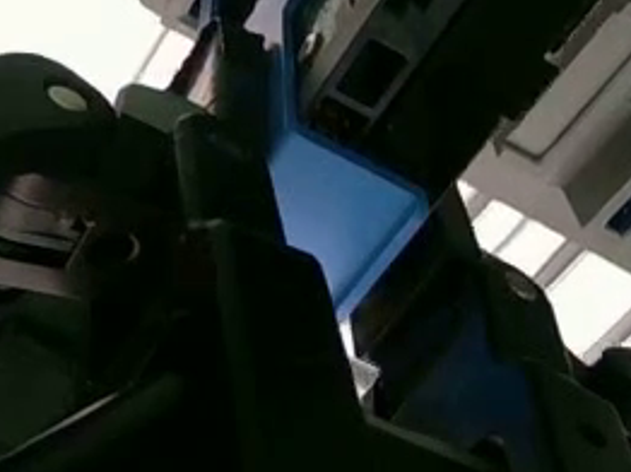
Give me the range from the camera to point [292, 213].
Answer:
Maybe 12.2 centimetres.
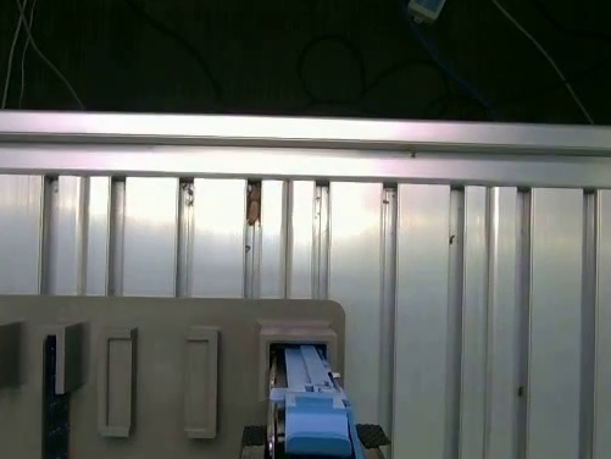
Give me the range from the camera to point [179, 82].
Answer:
Maybe 113.2 centimetres.
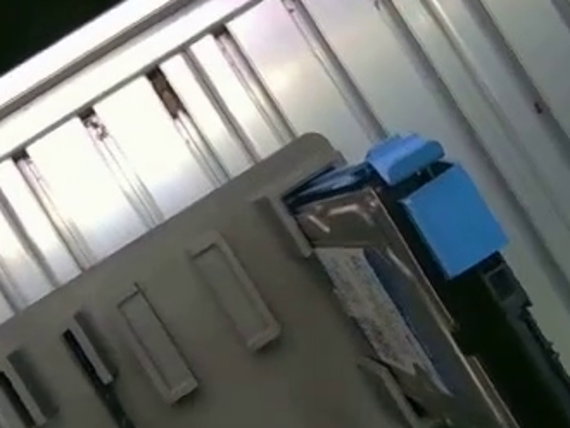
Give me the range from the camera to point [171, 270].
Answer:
Maybe 33.2 centimetres.
